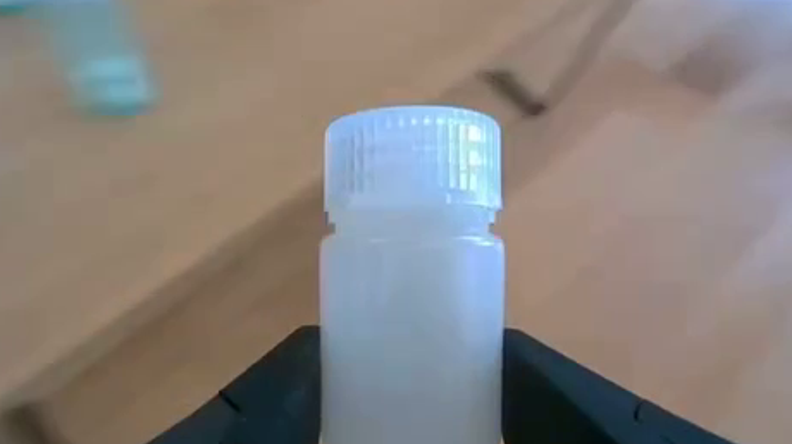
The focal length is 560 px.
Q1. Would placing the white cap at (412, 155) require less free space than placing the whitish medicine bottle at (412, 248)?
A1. yes

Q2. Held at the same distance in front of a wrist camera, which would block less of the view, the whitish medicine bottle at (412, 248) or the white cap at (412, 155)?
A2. the white cap

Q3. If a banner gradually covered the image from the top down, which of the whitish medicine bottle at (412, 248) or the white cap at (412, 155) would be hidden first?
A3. the white cap

